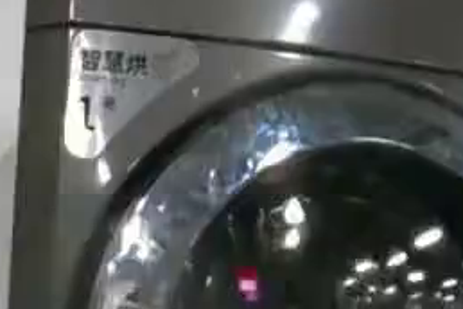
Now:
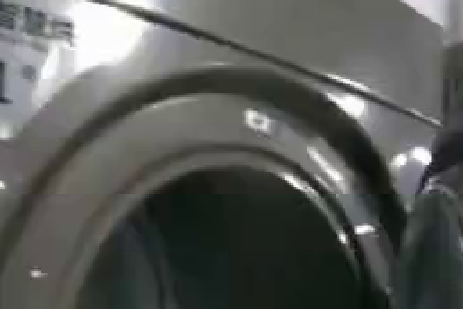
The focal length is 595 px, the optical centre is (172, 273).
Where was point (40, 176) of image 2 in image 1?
[125, 186]
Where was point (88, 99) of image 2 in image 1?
[168, 116]
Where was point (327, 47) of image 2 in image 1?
[427, 34]
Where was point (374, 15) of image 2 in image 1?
out of view
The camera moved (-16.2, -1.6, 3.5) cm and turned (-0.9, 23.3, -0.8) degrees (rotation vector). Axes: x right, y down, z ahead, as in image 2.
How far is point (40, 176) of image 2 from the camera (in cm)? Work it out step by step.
In image 1: (125, 186)
Lens distortion: small
Corrected for the turn = (125, 186) rotated by (0.9, -23.3, 0.8) degrees = (-141, 162)
Shift in x = -141 − 40 = -181 px
Pixels from centre = -141 − 172 = -313 px
Depth = (focal length × move right − pixels from centre × move ahead) / shift = (595 × (-16.2) − (-313) × 3.5) / (-181) = (-9639 − (-1095.5)) / (-181) = -8543.5 / (-181) = 47.2 cm
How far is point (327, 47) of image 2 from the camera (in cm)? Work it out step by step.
In image 1: (427, 34)
Lens distortion: small
Corrected for the turn = (427, 34) rotated by (0.9, -23.3, 0.8) degrees = (175, 45)
Shift in x = 175 − 327 = -152 px
Pixels from centre = 175 − 172 = 3 px
Depth = (focal length × move right − pixels from centre × move ahead) / shift = (595 × (-16.2) − 3 × 3.5) / (-152) = (-9639 − 10.5) / (-152) = -9649.5 / (-152) = 63.5 cm
